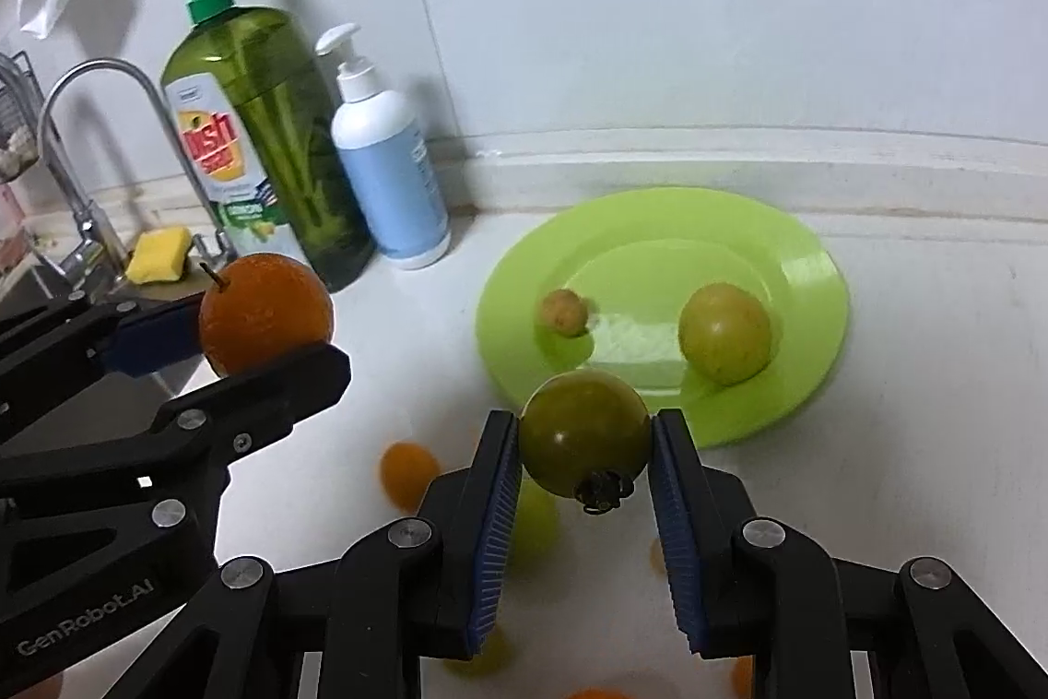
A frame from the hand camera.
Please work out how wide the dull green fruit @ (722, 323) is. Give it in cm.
4.8 cm

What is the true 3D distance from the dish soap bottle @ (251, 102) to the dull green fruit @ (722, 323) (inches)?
Best guess: 12.6 in.

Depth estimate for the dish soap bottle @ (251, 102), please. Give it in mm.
314 mm, roughly.

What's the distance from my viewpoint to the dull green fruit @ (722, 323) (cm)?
Looks like 27.5 cm.

